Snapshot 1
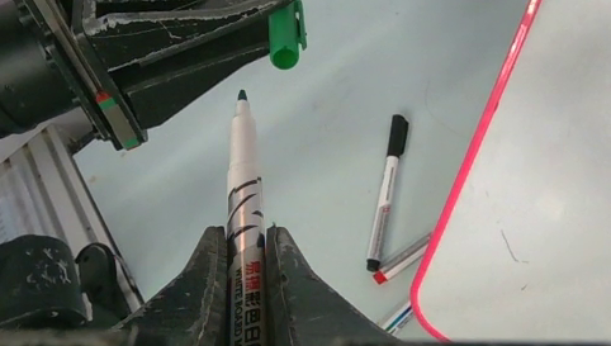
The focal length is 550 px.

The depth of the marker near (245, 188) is 14.6 cm.
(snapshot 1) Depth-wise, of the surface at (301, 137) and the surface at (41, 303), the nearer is the surface at (41, 303).
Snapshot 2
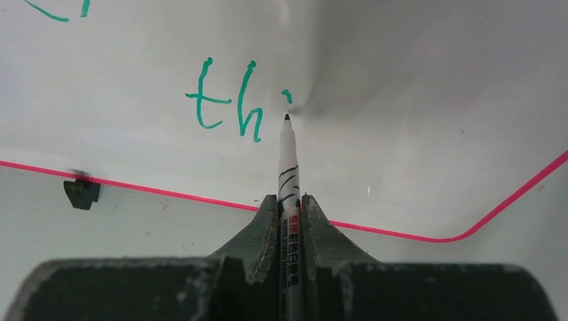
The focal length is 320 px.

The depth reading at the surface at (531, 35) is 13.4 cm.
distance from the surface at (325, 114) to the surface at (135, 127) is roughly 12.3 cm
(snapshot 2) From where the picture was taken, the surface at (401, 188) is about 22.3 cm away.
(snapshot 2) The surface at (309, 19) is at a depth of 14.1 cm.
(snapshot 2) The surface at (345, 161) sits 20.9 cm from the camera.
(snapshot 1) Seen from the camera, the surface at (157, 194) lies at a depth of 54.0 cm.
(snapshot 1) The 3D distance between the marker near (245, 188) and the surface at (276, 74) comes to 43.6 cm.
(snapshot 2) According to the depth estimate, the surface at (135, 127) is 21.0 cm from the camera.
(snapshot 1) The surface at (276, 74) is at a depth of 56.9 cm.
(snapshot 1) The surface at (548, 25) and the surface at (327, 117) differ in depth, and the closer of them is the surface at (548, 25).
